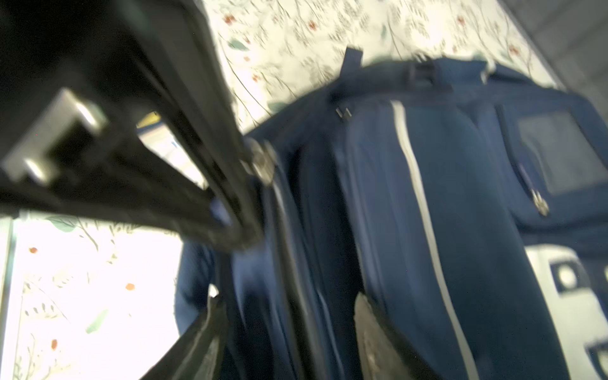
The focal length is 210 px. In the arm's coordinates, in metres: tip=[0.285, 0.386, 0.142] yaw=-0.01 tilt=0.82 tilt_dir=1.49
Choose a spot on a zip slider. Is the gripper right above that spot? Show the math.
Zip slider: at (541, 205)
Going straight down, the gripper lands at: (280, 285)
Offset right in the picture ≈ 0.241 m
Offset up in the picture ≈ 0.067 m
Picture right, in the arm's axes = (cos(yaw), sin(yaw)) = (cos(-0.01), sin(-0.01)) = (1.000, -0.010)
Picture up, in the arm's axes = (-sin(yaw), cos(yaw)) = (0.010, 1.000)
Move = offset right * picture right + offset up * picture up = 0.241 * (1.000, -0.010) + 0.067 * (0.010, 1.000) = (0.242, 0.065) m
Goal = tip + move = (0.285, 0.386) + (0.242, 0.065) = (0.527, 0.451) m
Distance to move = sqrt(0.242^2 + 0.065^2) = 0.251 m
Lined up (within 0.02 m)? 0.251 >= 0.02, so no
